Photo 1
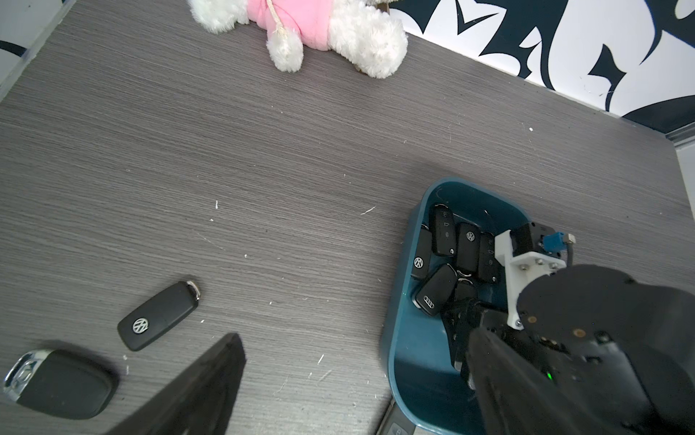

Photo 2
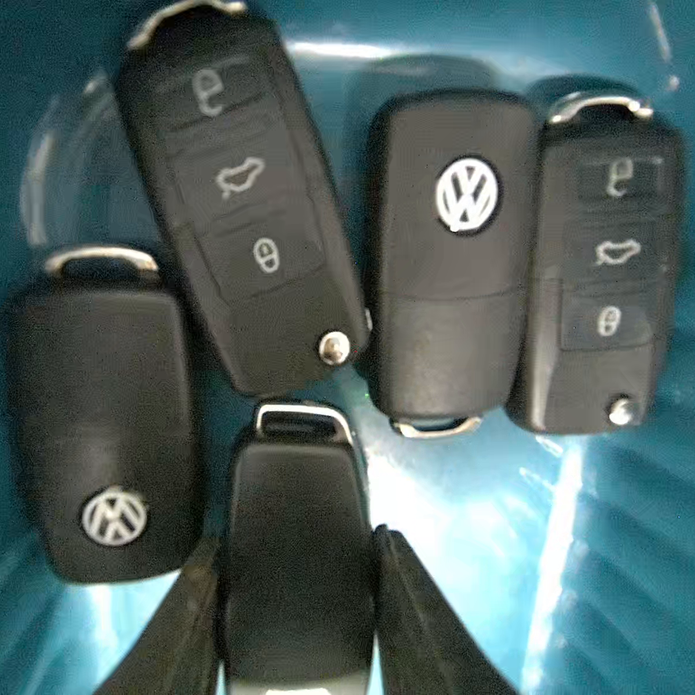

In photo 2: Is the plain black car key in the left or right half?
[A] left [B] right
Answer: [B]
